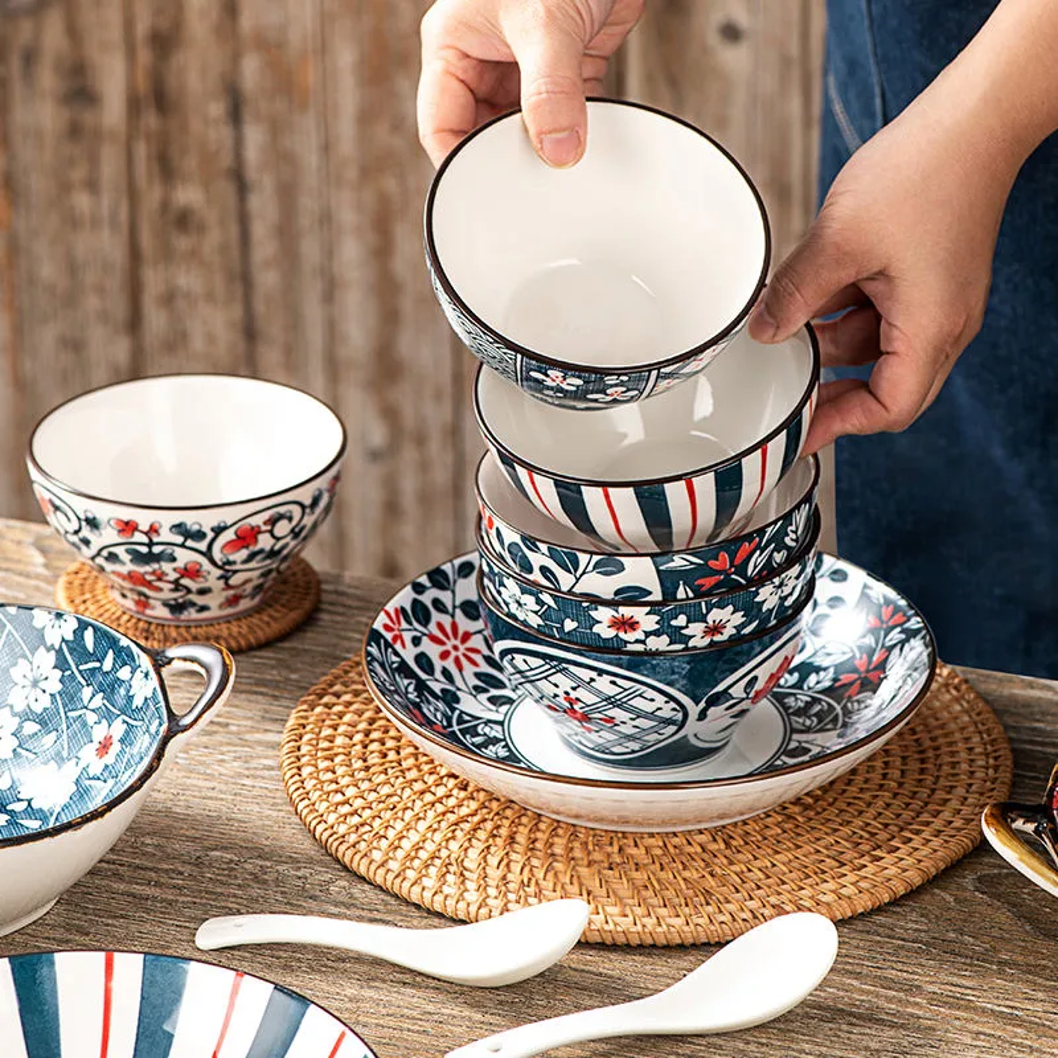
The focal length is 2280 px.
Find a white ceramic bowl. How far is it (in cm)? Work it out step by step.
Location: (597, 255)
Endpoints: (427, 255), (769, 253)
Span in pixels = sqrt((769 - 427)**2 + (255 - 253)**2) = 342 px
True span ~ 11.8 cm
Depth = focal length * true span / span in pixels = 2280 * 11.8 / 342 = 78.7 cm
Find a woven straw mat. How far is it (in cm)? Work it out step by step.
Location: (646, 870)
Endpoints: (302, 817), (979, 833)
Span in pixels = sqrt((979 - 302)**2 + (833 - 817)**2) = 677 px
True span ~ 22.5 cm
Depth = focal length * true span / span in pixels = 2280 * 22.5 / 677 = 75.8 cm
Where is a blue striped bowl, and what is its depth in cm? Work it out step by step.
Location: (660, 448)
Endpoints: (509, 478), (811, 417)
Span in pixels = sqrt((811 - 509)**2 + (478 - 417)**2) = 308 px
True span ~ 10.9 cm
Depth = focal length * true span / span in pixels = 2280 * 10.9 / 308 = 80.7 cm
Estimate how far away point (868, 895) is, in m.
0.72
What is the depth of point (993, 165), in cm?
81.4
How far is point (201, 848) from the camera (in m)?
0.75
